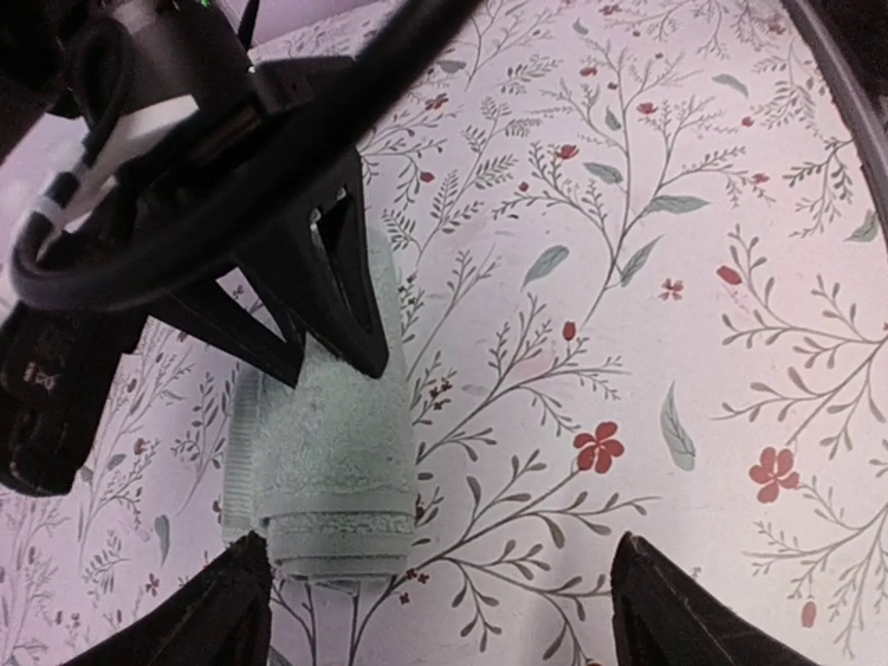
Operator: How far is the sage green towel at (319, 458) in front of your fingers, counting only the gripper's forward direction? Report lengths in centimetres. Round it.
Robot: 4
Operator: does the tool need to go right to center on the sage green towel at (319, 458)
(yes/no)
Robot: no
